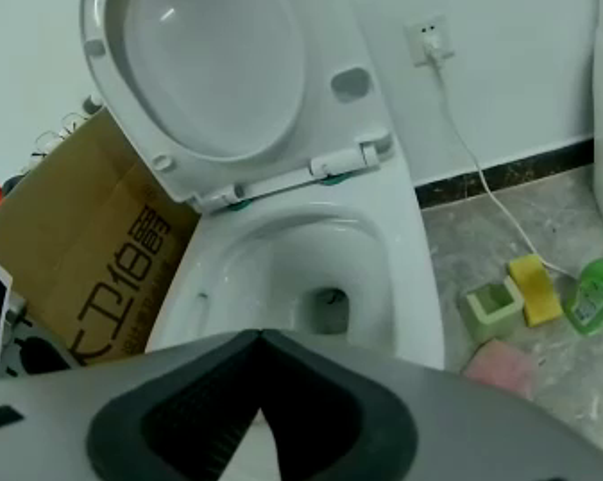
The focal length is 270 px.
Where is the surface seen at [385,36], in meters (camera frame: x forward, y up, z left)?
(0.397, 0.360, -0.165)

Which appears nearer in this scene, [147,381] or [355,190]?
[147,381]

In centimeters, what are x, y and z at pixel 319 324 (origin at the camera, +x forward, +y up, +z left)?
(52.0, -16.1, -3.5)

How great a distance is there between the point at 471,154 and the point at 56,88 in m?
1.106

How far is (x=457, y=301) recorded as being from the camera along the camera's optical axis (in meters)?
0.548

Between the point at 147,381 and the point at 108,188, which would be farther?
the point at 108,188

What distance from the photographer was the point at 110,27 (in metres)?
0.222

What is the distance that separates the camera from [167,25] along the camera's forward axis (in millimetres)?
234

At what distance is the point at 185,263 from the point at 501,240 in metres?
0.673

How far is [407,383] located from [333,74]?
0.897 ft

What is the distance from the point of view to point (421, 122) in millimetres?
526

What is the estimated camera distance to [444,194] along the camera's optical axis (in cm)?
66.7

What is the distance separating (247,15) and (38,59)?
0.710 m

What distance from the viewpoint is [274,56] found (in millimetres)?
251

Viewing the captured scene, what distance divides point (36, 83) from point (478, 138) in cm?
118.7

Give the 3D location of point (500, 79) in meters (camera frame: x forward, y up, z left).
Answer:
(0.431, 0.305, -0.418)

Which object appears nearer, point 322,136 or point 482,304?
point 322,136

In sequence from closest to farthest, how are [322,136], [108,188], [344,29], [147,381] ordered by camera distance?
[147,381] → [344,29] → [322,136] → [108,188]

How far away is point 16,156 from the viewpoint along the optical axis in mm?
701

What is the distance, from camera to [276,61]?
10.05 inches

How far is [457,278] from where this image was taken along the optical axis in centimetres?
57.6

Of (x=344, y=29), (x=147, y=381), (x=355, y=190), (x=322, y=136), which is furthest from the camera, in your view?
(x=355, y=190)

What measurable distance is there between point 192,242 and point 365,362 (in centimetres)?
39.9
